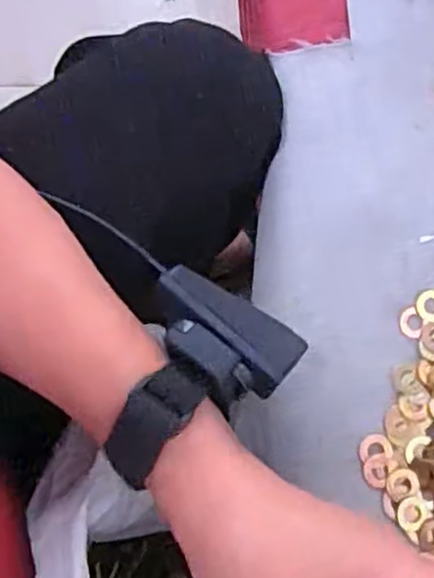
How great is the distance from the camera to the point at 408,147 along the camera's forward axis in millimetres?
378

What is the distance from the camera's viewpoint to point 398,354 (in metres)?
0.36

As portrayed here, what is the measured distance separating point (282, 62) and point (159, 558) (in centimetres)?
45.7

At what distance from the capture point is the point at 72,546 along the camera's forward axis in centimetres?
35.3

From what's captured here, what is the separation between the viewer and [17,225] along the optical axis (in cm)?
32.0

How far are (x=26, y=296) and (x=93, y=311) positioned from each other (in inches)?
1.14

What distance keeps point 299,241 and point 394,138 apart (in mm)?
80

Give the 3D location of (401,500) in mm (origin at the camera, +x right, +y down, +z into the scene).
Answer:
(92, 104, 352)

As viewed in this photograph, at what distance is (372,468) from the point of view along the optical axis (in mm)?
355

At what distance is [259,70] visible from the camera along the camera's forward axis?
0.40 m

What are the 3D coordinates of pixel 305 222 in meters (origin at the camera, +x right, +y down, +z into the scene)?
(0.048, -0.036, 0.373)

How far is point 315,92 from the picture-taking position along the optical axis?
389mm

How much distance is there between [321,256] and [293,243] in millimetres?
16

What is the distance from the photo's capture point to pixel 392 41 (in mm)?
395

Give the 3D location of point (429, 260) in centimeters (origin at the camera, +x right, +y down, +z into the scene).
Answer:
(11.4, -1.5, 36.8)

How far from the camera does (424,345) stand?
0.36 metres
